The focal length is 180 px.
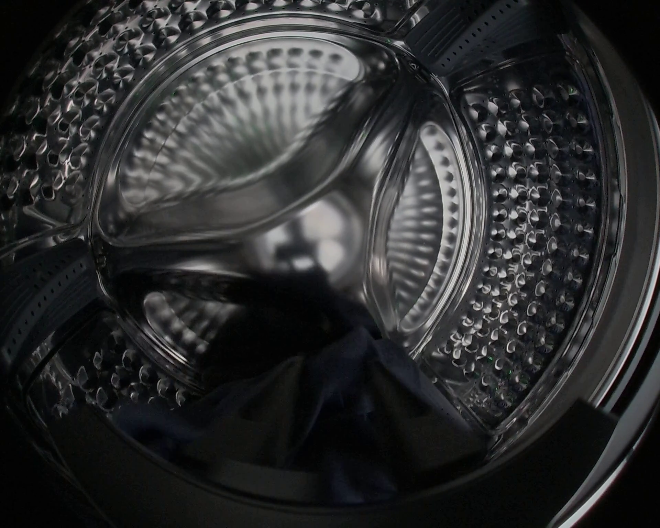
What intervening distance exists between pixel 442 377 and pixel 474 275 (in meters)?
0.167

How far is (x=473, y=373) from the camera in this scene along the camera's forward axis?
7.34 inches

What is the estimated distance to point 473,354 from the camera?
20.0 centimetres

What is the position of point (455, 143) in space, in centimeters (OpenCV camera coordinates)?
(17.3, -16.5, 18.3)

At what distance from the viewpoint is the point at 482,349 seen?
0.191 m

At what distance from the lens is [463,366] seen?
204 mm

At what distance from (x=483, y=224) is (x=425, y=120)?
171 millimetres

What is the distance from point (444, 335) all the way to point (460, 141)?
0.294m

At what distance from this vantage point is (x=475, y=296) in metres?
0.226

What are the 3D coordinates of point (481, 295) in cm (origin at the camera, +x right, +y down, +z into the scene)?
(23.1, 4.9, 21.8)

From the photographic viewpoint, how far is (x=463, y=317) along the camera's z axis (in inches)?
9.18

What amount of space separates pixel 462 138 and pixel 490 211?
112mm

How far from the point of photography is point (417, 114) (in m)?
0.150

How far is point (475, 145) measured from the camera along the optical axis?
0.173 metres

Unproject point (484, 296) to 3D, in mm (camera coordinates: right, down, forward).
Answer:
(232, 50, 212)

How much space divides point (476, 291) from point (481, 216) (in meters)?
0.115

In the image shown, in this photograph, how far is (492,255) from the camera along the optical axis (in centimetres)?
20.7
